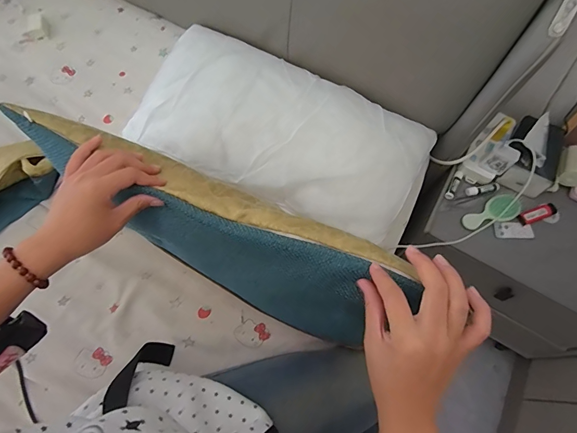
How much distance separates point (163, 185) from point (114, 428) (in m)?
0.242

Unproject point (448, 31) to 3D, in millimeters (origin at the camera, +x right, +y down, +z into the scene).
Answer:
(253, -294, 582)

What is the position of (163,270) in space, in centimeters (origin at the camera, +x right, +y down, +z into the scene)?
(-21.8, 9.3, 64.2)

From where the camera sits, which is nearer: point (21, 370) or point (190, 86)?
point (21, 370)

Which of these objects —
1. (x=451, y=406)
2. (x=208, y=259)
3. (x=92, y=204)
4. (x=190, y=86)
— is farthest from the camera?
(x=451, y=406)

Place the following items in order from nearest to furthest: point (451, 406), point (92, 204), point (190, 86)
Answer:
point (92, 204) → point (190, 86) → point (451, 406)

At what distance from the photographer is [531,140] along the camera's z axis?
0.730 meters

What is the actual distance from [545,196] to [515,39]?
14.67 inches

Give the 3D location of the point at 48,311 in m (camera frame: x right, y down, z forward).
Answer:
(-0.392, 0.155, 0.602)

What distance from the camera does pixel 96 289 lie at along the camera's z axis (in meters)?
0.624

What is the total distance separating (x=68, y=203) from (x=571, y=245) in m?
0.878

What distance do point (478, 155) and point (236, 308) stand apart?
57.4cm

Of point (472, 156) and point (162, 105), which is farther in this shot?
point (472, 156)

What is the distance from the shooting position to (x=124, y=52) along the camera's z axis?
2.689 feet

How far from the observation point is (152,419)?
0.311 meters

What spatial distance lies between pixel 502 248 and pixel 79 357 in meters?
0.780

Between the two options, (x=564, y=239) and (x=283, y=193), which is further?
(x=564, y=239)

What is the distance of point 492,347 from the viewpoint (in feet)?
3.338

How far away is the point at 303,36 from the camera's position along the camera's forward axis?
2.195ft

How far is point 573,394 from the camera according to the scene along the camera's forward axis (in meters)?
0.781

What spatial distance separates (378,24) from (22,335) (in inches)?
26.08

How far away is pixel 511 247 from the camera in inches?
29.02

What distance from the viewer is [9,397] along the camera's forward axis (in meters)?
0.561
